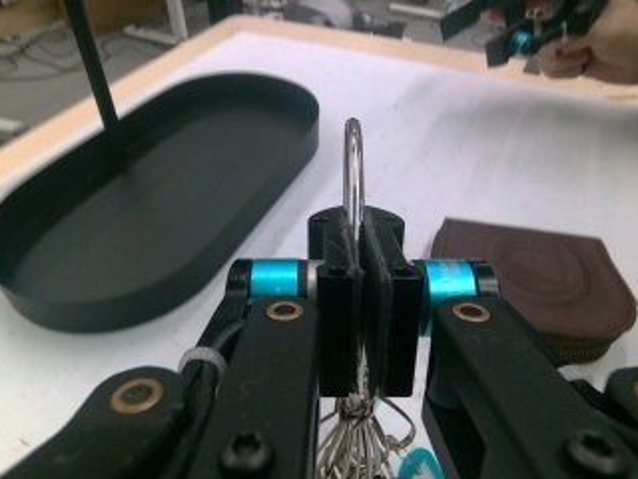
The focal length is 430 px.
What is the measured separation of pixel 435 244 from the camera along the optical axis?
0.28 m

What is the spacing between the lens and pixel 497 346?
6.5 centimetres

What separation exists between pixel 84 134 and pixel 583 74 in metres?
0.48

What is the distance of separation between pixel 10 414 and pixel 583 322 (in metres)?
0.29

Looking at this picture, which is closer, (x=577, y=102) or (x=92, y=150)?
(x=92, y=150)

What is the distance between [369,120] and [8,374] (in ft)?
1.14

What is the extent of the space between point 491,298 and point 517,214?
27.9 centimetres

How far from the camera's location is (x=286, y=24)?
638 millimetres

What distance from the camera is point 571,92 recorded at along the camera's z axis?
480 mm

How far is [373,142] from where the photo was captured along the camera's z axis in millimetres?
396

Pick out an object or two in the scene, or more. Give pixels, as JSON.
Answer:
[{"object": "keys", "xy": [359, 442]}]

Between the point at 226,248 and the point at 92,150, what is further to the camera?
the point at 92,150

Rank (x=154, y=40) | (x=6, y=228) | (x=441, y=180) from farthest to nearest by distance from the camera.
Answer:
(x=154, y=40) > (x=441, y=180) > (x=6, y=228)

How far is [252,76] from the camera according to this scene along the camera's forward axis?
16.62 inches

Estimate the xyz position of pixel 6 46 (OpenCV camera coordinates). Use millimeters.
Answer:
(-1543, -952, 2101)

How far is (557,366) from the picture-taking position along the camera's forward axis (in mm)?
63

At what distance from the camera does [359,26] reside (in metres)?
1.92

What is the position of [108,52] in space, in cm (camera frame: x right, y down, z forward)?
(-101.8, -90.2, 206.6)
